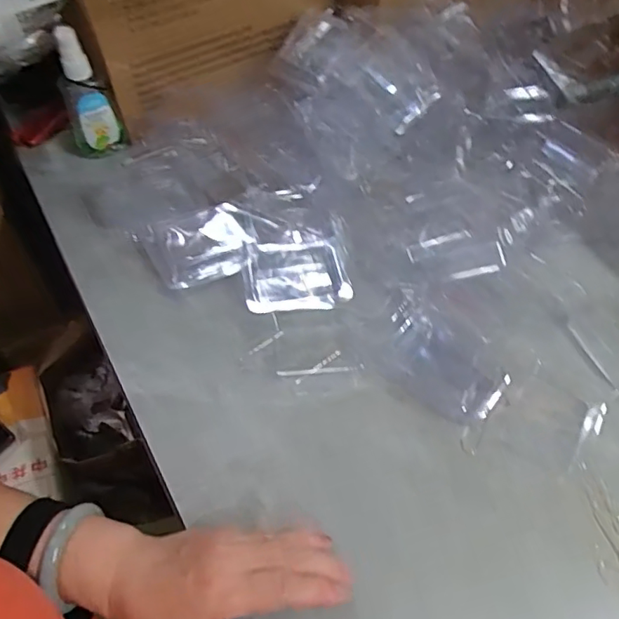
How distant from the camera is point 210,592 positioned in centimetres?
31.9

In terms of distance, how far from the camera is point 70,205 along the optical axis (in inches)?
22.11

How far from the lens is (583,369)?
1.525 feet

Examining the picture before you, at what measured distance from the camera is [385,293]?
49.2 centimetres

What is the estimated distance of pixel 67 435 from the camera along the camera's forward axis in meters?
0.804

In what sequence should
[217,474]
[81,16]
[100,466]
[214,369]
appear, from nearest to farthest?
1. [217,474]
2. [214,369]
3. [81,16]
4. [100,466]

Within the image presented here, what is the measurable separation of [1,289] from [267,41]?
1.606ft

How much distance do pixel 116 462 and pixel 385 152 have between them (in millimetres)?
521

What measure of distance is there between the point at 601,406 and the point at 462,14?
1.582ft

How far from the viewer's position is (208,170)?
0.598 metres

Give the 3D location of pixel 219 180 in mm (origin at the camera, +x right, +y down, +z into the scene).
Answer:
(-100, -143, 601)

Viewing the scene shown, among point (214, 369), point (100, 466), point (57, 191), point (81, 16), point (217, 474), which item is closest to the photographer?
point (217, 474)

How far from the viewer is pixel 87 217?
1.809ft

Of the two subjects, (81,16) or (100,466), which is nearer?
(81,16)

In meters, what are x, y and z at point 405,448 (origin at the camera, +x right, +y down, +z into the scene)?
(0.076, 0.109, 0.424)

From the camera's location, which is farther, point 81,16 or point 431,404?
point 81,16

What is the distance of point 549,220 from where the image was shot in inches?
21.11

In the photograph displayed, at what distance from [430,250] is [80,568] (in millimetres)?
387

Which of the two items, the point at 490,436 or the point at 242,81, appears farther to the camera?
the point at 242,81

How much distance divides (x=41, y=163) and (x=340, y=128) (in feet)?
1.070

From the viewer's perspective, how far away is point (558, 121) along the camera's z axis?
1.814 ft

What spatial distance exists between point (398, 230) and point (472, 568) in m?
0.305

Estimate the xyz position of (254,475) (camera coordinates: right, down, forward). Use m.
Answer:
(-0.042, 0.126, 0.411)
